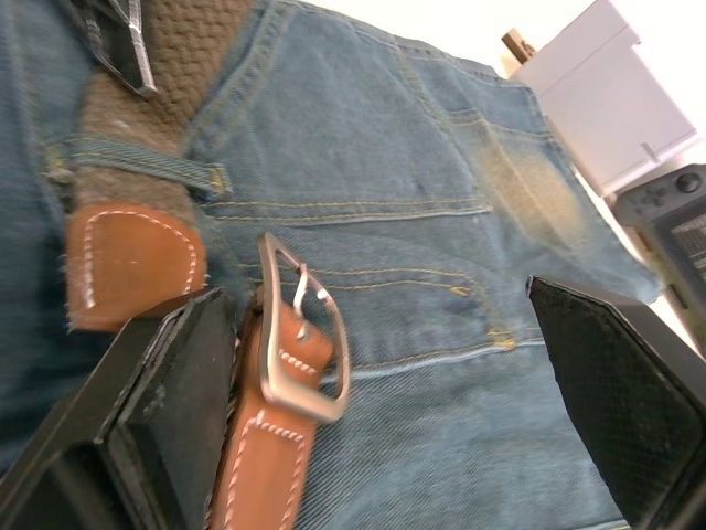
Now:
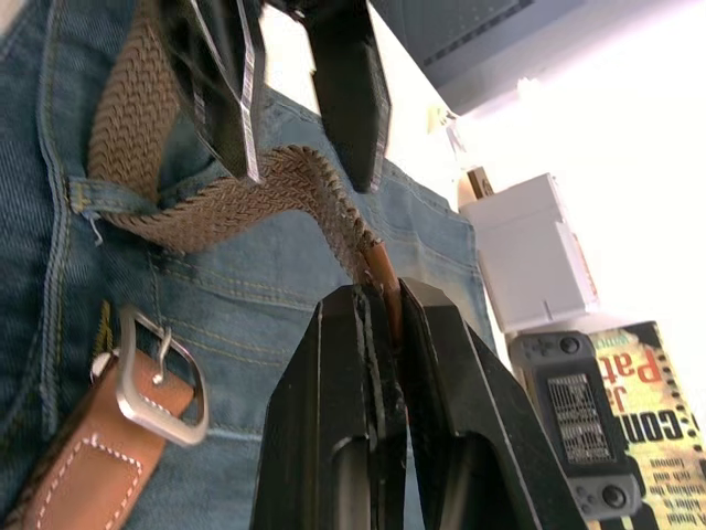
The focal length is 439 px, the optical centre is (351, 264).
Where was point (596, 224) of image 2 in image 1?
[676, 37]
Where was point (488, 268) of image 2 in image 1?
[563, 132]
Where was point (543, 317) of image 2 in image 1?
[646, 162]
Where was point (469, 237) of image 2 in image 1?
[530, 101]
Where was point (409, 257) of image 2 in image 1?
[480, 139]
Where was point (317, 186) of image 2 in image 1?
moved
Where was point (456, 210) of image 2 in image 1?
[506, 78]
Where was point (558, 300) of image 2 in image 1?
[660, 137]
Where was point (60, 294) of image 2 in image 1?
hidden
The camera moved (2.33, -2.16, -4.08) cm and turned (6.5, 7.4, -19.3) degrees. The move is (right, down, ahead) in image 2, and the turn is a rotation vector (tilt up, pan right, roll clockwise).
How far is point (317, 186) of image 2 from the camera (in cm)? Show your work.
Match in image 1: it moved, so can't triangulate
Estimated depth ~ 12.3 cm
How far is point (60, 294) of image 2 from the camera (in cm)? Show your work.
Match in image 1: hidden, so can't triangulate
Estimated depth ~ 14.4 cm
